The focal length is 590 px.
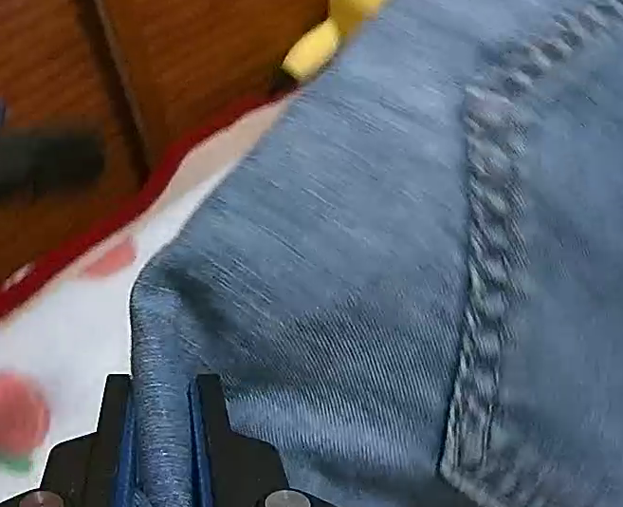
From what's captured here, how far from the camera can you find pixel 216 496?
7.9 centimetres

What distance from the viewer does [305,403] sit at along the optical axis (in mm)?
119

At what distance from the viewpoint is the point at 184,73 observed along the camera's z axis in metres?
0.81

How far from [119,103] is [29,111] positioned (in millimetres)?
138

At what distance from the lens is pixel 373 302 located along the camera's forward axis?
11.9cm

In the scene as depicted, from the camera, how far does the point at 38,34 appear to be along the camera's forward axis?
65.5cm

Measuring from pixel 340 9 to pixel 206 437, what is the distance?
84.1 cm

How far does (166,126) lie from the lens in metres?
0.82

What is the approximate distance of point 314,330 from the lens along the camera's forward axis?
0.387 ft

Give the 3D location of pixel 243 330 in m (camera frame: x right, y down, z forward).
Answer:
(-0.014, 0.016, 0.118)

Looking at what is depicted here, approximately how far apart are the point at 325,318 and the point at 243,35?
2.700 ft

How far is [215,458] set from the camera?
3.40 inches

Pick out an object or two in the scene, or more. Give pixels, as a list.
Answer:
- pants [545,185]

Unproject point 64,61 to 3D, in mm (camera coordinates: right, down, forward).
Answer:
(-315, -257, 699)
